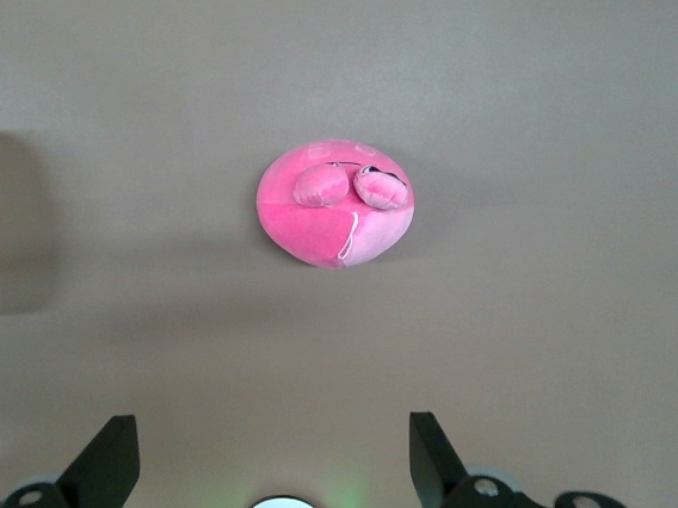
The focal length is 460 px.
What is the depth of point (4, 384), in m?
0.69
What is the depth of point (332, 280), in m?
0.66
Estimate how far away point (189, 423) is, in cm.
70.5
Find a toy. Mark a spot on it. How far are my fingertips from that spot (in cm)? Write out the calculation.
Where the fingertips would meet: pixel (274, 422), depth: about 16.4 cm
Toy: pixel (334, 199), depth: about 45.1 cm
Ahead = object depth - fingertip depth = 45.1 - 16.4 = 28.7 cm
Right of the fingertips: about 4.0 cm
Down from the fingertips: about -11.3 cm
Distance = sqrt(ahead^2 + right^2 + down^2) = sqrt(28.7^2 + 4.0^2 + (-11.3)^2) = 31.1 cm
